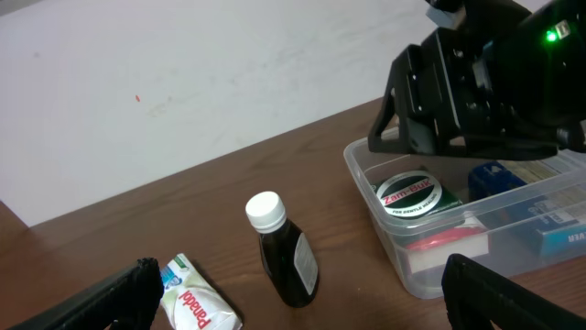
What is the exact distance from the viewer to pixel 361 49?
0.565 m

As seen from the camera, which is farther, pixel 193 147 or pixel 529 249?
pixel 193 147

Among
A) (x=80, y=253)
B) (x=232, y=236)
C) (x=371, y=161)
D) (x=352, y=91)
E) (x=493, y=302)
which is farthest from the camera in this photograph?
(x=352, y=91)

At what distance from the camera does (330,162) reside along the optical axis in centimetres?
47.4

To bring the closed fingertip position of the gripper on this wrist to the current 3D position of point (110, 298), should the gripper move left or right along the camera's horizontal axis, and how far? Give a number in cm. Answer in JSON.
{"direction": "left", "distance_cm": 4.3}

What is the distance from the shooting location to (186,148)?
1.991 feet

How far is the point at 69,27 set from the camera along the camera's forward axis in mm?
486

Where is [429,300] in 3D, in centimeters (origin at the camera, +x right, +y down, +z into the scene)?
(11.3, 11.3, 24.8)

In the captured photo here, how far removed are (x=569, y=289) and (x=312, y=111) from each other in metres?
0.470

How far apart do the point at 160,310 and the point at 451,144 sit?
13.29 inches

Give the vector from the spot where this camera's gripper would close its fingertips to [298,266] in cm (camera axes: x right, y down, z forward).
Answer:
(0.4, 5.4, 16.4)

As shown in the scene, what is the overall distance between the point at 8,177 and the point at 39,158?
8.0cm

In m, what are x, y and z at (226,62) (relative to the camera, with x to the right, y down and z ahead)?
(-0.125, -0.188, 0.542)

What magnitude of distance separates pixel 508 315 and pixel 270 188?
1.347 feet

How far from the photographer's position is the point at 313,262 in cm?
29.1

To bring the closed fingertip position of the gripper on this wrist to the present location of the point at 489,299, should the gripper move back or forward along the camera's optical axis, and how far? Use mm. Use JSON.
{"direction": "back", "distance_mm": 23}

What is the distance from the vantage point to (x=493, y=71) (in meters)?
0.157

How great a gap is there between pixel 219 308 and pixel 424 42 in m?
0.272

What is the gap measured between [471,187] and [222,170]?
1.357 ft

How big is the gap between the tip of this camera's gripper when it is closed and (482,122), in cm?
13.5

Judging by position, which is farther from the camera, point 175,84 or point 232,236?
point 175,84

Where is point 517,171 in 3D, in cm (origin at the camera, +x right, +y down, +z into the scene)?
(21.9, 0.6, 29.0)

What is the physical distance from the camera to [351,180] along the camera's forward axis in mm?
421

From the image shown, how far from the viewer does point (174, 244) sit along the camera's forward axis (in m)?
0.425

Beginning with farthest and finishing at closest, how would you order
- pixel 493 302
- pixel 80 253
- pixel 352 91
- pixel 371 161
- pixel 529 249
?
pixel 352 91
pixel 80 253
pixel 371 161
pixel 529 249
pixel 493 302

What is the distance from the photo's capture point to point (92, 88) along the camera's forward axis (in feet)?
1.745

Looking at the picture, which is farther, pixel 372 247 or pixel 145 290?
pixel 372 247
